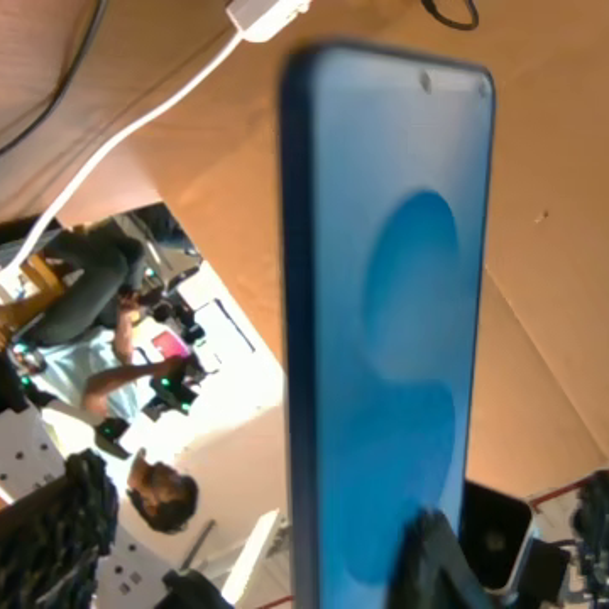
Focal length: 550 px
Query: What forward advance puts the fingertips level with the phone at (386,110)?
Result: 1.7 inches ahead.
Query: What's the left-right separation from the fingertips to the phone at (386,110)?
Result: It comes to 0.3 inches to the right.
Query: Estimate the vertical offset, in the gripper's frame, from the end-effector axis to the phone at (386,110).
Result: 2.3 inches up in the wrist view.
